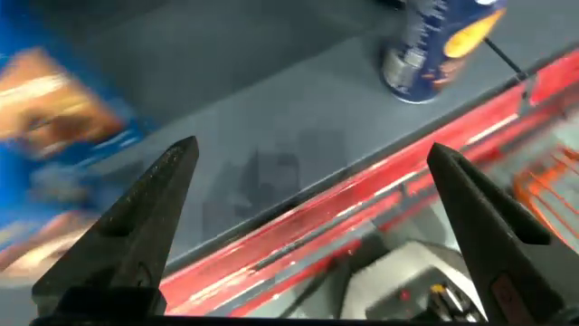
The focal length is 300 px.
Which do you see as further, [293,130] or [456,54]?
[293,130]

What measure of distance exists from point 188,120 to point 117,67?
110 millimetres

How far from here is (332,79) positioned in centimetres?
29.8

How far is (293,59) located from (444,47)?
0.478ft

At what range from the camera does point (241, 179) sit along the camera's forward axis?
0.266 m

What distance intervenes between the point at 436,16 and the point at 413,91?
0.081 meters

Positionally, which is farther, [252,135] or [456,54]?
[252,135]

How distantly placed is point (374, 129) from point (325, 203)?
0.274ft

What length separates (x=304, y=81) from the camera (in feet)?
0.980

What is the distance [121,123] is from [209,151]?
7.9cm

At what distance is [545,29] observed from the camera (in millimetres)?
298

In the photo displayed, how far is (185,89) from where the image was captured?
301mm

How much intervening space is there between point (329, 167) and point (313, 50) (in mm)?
133

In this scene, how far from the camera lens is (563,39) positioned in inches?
11.53

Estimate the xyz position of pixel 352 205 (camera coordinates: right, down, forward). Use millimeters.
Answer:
(61, 36, 286)

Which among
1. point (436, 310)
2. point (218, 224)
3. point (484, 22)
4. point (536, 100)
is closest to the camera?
point (484, 22)

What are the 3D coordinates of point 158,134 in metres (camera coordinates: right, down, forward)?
(-0.126, -0.032, 0.285)

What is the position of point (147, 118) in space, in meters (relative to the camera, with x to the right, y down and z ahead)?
(-0.140, -0.049, 0.293)

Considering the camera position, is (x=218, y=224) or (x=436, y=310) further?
(x=436, y=310)

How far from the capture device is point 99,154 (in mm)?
267

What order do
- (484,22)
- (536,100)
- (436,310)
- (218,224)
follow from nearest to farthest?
(484,22) → (218,224) → (536,100) → (436,310)

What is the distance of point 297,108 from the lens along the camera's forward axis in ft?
0.947

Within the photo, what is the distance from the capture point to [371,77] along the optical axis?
0.297 m
